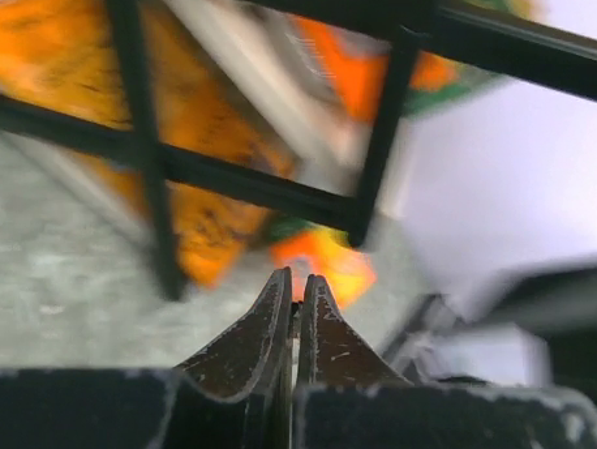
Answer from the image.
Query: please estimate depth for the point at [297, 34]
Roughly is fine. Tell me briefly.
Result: The camera is 30 centimetres from the point at [297, 34].
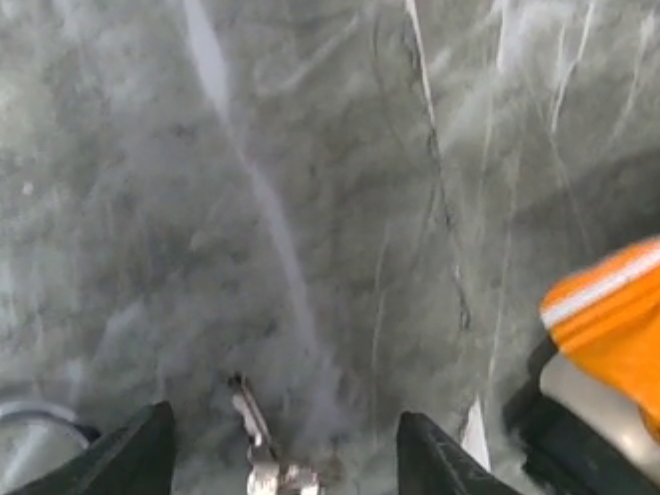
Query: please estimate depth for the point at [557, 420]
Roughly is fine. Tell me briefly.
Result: The camera is 16 centimetres from the point at [557, 420].
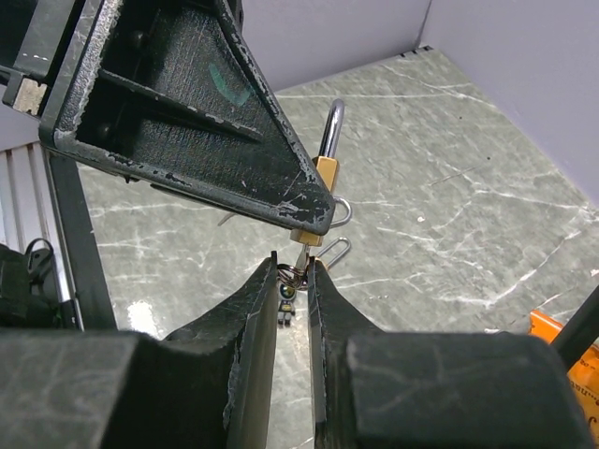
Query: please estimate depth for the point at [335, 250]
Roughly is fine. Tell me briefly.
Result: The camera is 51 centimetres from the point at [335, 250].
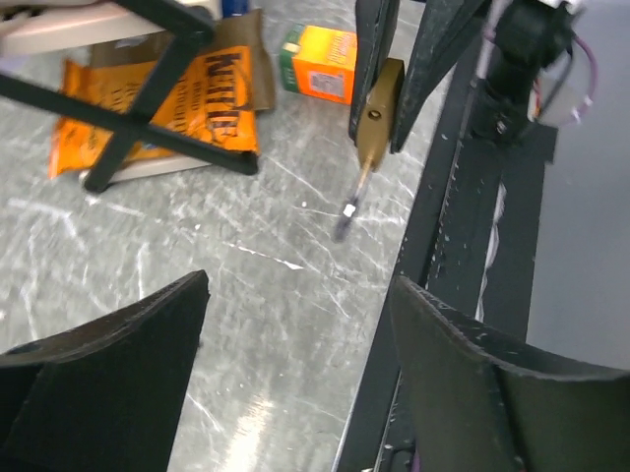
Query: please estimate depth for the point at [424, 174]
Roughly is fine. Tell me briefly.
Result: The camera is 52 centimetres from the point at [424, 174].
